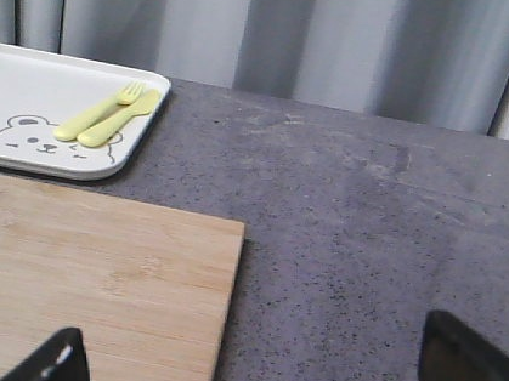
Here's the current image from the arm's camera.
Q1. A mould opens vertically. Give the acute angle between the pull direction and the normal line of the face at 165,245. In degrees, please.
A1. 0

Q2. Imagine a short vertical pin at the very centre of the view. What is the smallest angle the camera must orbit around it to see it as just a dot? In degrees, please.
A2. 62

